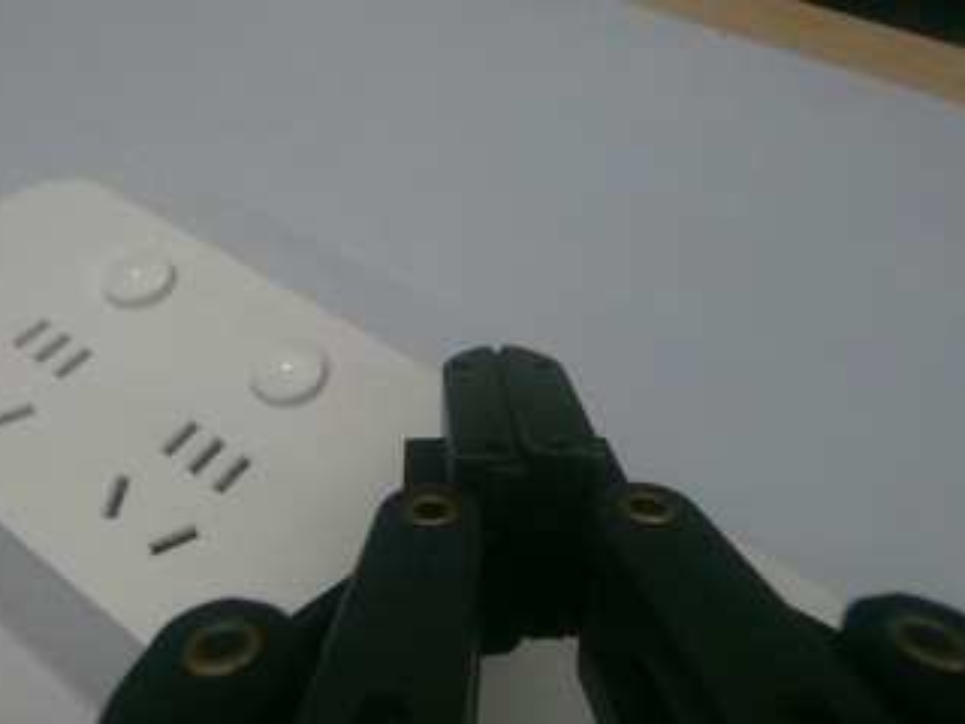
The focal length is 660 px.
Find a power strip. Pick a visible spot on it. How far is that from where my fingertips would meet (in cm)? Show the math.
Where the fingertips would meet: pixel (476, 399), depth ≈ 11.2 cm
Power strip: pixel (170, 420), depth ≈ 11.9 cm
Ahead = object depth - fingertip depth = 11.9 - 11.2 = 0.7 cm
Right of the fingertips ≈ -5.5 cm
Down from the fingertips ≈ 0.4 cm
Straight-line distance = √(ahead² + right² + down²) = √(0.7² + (-5.5)² + 0.4²) = 5.6 cm
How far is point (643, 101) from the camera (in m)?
0.242
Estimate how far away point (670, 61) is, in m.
0.259
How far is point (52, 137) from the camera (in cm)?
21.5
